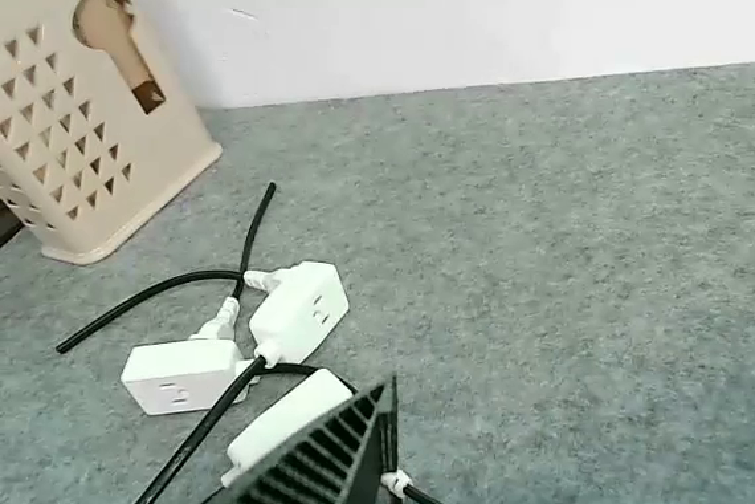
**Question:** How long is the plug near 298,315 in actual size? Roughly is fine.
**Answer:** 5 cm

**Question:** how wide would u say the plug near 298,315 is
Roughly is fine.
**Answer:** 3 cm

**Question:** Which has the larger distance to the camera, the plug near 298,315 or the beige perforated basket near 103,138?
**Answer:** the beige perforated basket

